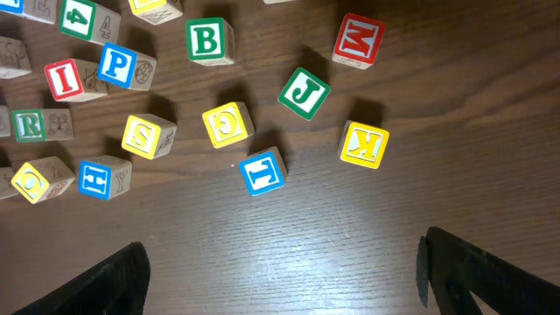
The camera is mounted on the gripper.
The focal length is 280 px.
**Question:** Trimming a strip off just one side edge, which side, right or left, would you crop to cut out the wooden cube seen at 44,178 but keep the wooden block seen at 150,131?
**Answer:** left

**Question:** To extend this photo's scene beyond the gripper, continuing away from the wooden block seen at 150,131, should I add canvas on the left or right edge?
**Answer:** right

